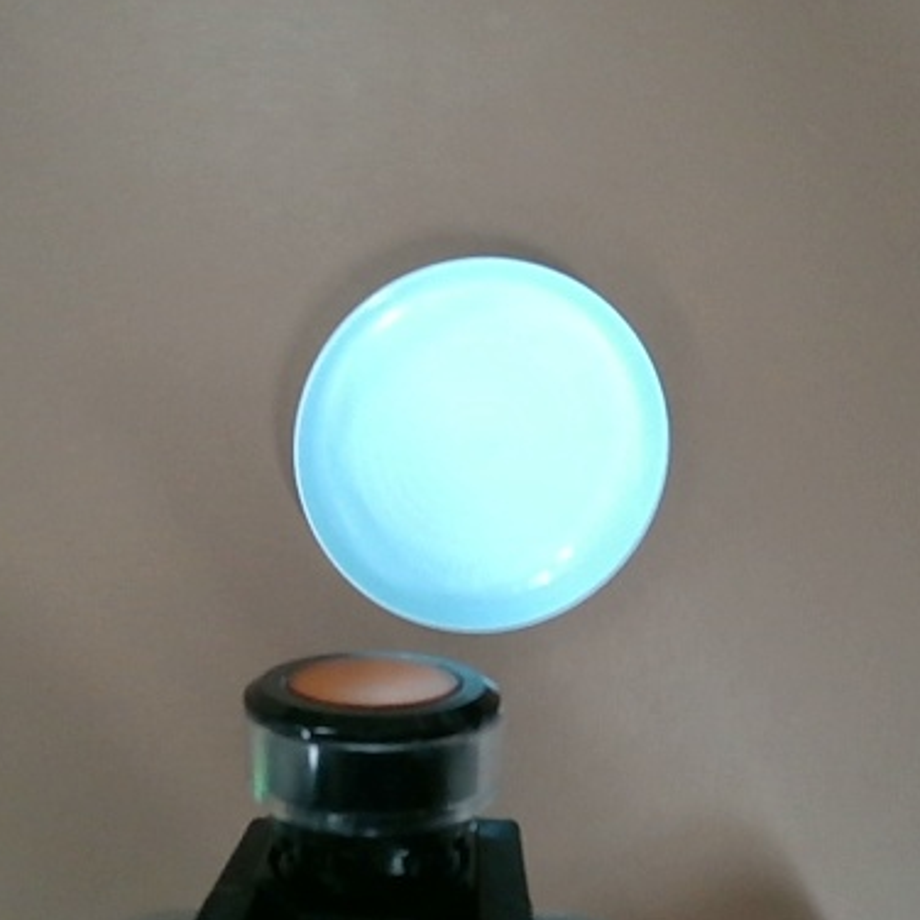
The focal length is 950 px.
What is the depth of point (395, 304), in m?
0.451
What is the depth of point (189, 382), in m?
0.460
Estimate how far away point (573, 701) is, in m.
0.530
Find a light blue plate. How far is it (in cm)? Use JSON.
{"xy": [483, 426], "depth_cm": 47.5}
